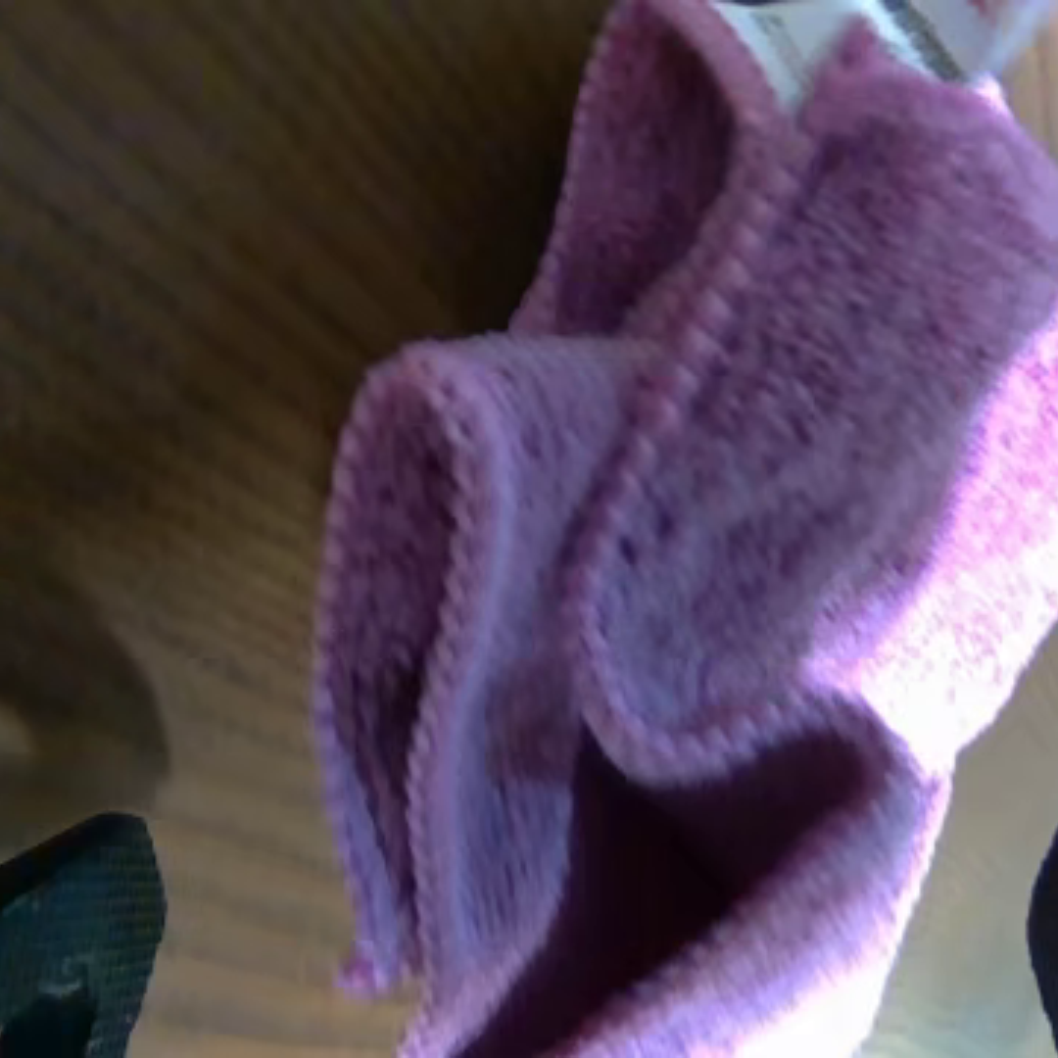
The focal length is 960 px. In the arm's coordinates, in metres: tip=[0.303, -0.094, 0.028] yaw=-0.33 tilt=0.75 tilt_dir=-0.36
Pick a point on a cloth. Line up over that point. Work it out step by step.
Cloth: at (727, 504)
Going straight down, the gripper lands at: (578, 867)
Gap right in the picture ≈ 0.010 m
Gap up in the picture ≈ 0.041 m
Picture right, in the arm's axes = (cos(yaw), sin(yaw)) = (cos(-0.33), sin(-0.33)) = (0.946, -0.324)
Picture up, in the arm's axes = (-sin(yaw), cos(yaw)) = (0.324, 0.946)
Move = gap right × picture right + gap up × picture up = 0.010 × (0.946, -0.324) + 0.041 × (0.324, 0.946) = (0.023, 0.036) m
Goal = tip + move = (0.303, -0.094) + (0.023, 0.036) = (0.326, -0.058) m
Length of the move = √(0.023² + 0.036²) = 0.043 m
Lined up already (within 0.02 m)? 0.043 ≥ 0.02, so no
